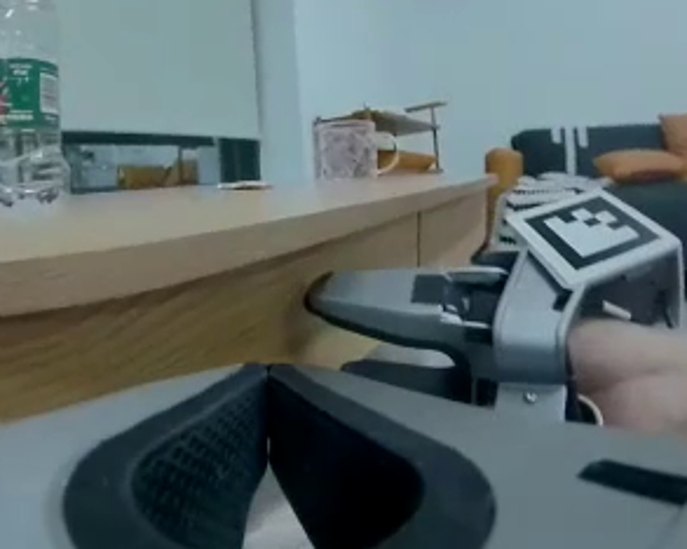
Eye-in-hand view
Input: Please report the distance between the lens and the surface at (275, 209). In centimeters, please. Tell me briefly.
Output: From the viewpoint of this photo, the surface at (275, 209) is 17.5cm away.
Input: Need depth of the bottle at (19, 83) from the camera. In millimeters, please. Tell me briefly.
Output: The range from the camera to the bottle at (19, 83) is 162mm.
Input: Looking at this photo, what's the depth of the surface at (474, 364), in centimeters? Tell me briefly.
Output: The z-distance from the camera to the surface at (474, 364) is 17.5cm.
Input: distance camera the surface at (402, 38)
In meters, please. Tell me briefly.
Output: In camera coordinates, the surface at (402, 38) has a depth of 1.931m.
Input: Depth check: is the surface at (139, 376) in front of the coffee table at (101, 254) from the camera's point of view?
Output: nope
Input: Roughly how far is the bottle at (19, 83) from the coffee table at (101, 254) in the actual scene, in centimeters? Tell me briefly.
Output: Measured point to point, the bottle at (19, 83) and the coffee table at (101, 254) are 22.0cm apart.
